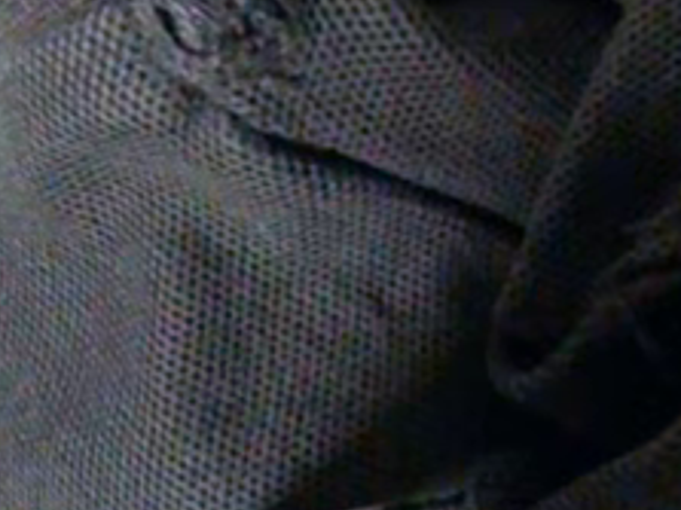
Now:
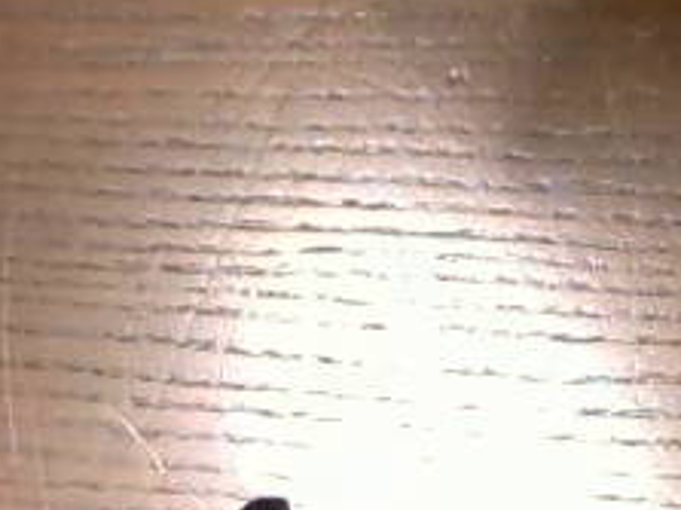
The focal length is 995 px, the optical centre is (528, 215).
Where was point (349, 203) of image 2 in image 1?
out of view
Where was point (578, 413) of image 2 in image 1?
out of view
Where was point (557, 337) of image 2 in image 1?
out of view
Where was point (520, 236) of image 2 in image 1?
out of view
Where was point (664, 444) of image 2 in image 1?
out of view
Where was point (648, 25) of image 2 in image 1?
out of view
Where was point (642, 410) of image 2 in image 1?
out of view
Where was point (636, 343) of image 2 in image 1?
out of view
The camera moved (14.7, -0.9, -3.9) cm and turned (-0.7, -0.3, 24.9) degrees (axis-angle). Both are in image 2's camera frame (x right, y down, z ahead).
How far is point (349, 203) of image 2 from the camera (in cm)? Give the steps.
Same point in image 1: out of view, so can't triangulate
Depth by eye ~ 14.3 cm
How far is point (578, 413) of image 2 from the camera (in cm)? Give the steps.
Same point in image 1: out of view, so can't triangulate
Depth by eye ~ 14.9 cm
